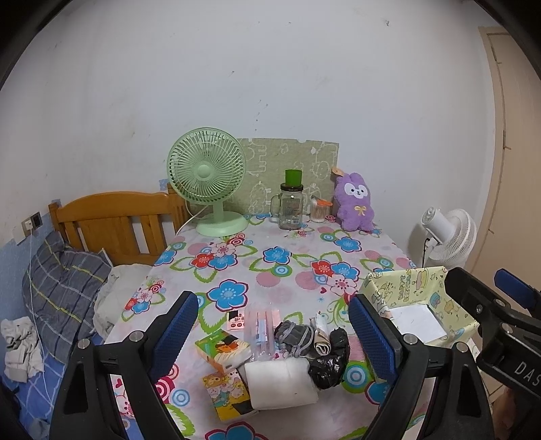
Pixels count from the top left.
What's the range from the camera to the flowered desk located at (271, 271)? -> about 47.2 centimeters
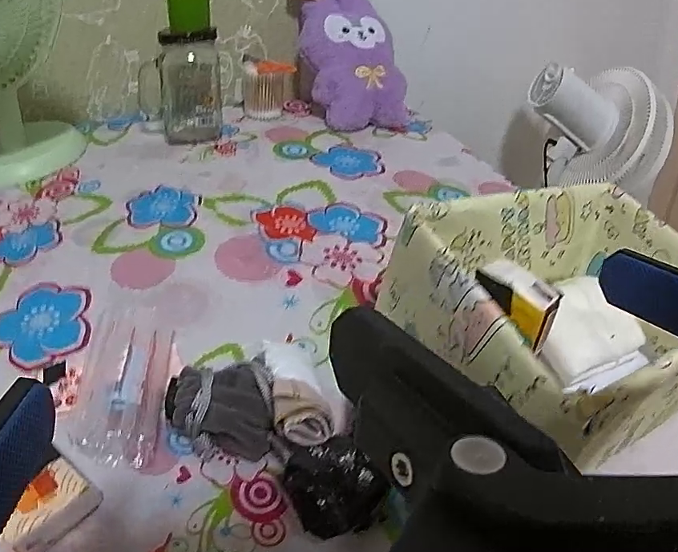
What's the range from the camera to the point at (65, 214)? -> about 42.4 centimeters
